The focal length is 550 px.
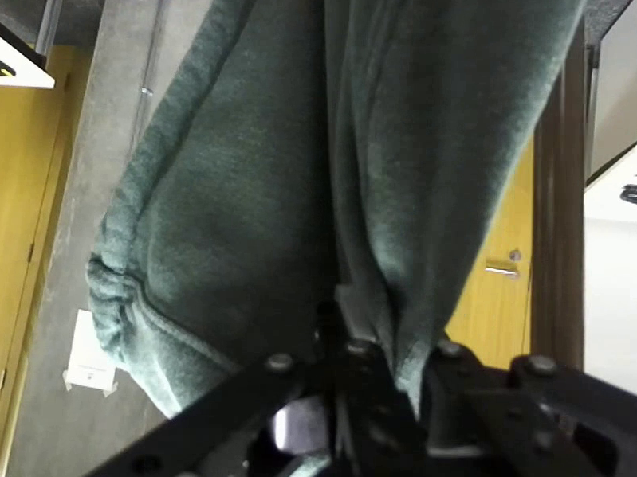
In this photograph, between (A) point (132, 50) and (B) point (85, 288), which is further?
(A) point (132, 50)

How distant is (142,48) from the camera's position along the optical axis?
2355 mm

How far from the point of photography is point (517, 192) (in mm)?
2463

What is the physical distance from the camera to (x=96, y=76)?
2.36m

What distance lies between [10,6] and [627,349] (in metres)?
3.22

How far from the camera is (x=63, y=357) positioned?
2128 mm

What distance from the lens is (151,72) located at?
232.4cm

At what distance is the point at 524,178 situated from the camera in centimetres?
247.0

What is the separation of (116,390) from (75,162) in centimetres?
99.4

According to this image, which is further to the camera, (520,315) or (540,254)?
(520,315)

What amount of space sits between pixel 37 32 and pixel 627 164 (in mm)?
2805

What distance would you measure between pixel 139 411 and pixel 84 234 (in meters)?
0.77

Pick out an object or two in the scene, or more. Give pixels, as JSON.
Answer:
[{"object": "dark green garment", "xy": [273, 169]}]

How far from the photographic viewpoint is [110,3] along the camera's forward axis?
2.43 meters

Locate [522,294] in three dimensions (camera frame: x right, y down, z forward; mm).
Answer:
(846, 236, 2375)

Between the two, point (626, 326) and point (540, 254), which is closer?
point (540, 254)

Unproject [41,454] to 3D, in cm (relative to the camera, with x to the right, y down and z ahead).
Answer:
(-111.0, 86.6, 206.0)

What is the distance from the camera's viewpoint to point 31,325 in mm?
2673
